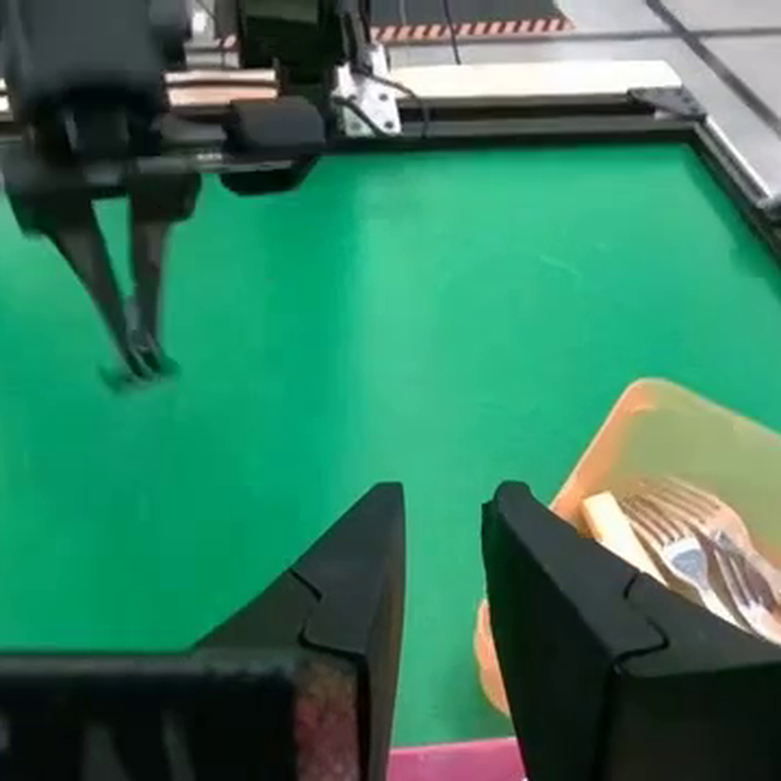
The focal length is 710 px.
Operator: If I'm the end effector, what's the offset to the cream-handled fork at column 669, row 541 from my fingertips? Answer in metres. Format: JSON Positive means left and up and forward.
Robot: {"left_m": -0.143, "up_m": -0.149, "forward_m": 0.226}
